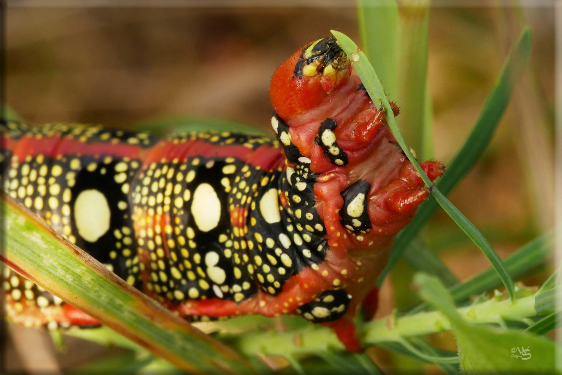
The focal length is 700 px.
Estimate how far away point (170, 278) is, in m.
0.060
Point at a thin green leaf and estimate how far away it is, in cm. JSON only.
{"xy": [394, 129], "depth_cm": 4.2}
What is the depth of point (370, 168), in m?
0.049
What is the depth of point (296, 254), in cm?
5.3
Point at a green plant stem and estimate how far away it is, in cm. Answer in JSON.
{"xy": [383, 329], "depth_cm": 5.6}
